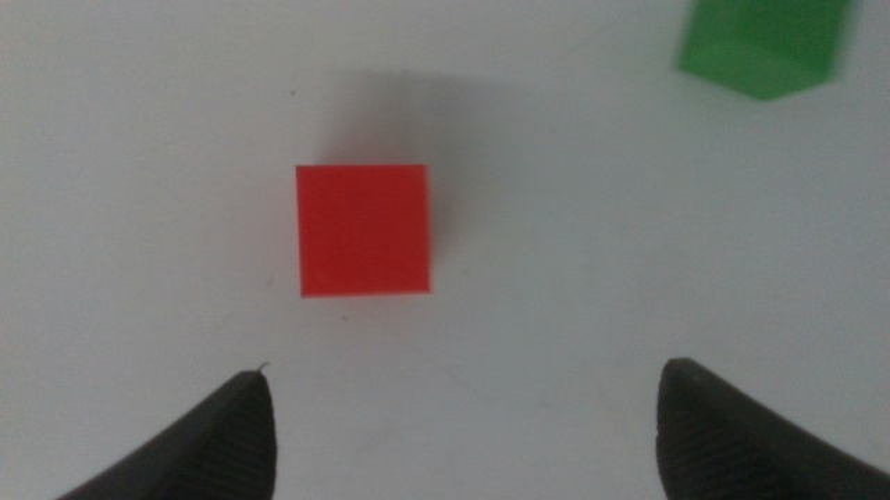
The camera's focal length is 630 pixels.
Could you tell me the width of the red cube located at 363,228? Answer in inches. 2.0 in
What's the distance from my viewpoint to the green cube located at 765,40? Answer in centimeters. About 26.1 cm.
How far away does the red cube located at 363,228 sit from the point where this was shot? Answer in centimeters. Somewhere near 23.9 cm.
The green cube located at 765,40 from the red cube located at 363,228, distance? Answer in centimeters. Around 18.2 cm.
